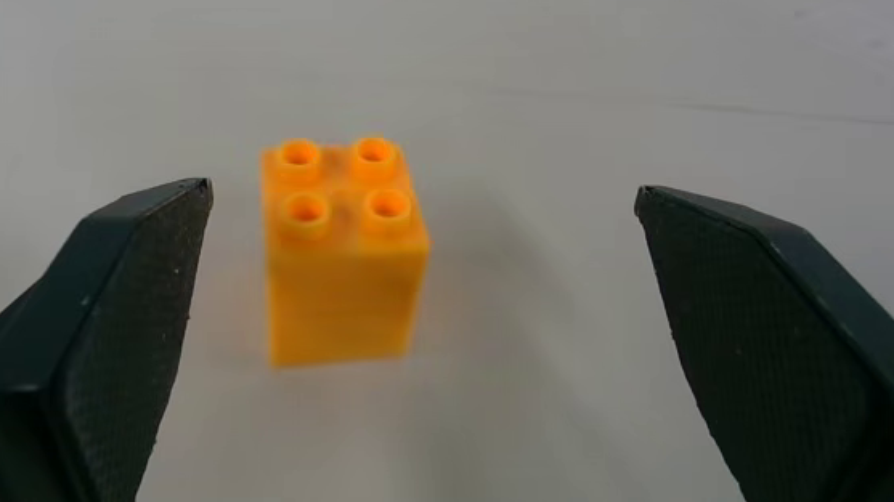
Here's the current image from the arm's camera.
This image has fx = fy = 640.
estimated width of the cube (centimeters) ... 3.1
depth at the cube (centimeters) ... 12.3
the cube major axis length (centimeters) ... 4.8
